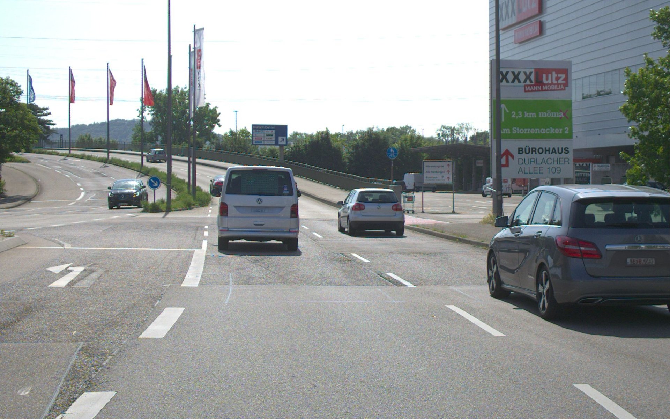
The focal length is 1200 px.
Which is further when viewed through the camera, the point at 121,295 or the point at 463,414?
the point at 121,295

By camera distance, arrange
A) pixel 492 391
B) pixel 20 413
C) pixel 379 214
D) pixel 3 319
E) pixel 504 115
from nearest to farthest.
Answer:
pixel 20 413
pixel 492 391
pixel 3 319
pixel 379 214
pixel 504 115

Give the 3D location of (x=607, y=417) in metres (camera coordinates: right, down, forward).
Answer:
(1.77, 1.36, 7.71)

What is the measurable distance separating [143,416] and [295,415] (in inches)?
38.8

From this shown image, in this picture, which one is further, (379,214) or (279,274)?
(379,214)

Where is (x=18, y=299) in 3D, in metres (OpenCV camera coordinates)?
(-3.89, 1.16, 14.80)

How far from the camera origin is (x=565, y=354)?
1058 centimetres

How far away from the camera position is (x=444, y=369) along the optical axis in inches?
381

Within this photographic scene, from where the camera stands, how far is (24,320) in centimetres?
1274

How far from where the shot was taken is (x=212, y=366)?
9.75m

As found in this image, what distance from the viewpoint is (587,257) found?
12409mm

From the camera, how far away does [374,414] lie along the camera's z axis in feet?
25.6

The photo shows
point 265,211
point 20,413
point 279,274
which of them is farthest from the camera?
point 265,211

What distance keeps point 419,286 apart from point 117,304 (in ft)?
16.6

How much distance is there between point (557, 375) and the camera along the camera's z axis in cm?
941

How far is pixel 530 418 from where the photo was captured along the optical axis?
7.74m

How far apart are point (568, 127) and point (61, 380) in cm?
3608

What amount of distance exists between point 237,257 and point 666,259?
12127mm

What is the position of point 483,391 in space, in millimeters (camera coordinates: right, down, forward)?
(1096, 1343, 8682)

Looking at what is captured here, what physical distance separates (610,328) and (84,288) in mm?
7301

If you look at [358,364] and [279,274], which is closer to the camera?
[358,364]

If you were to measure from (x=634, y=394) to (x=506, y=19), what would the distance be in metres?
33.5

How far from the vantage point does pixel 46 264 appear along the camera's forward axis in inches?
809
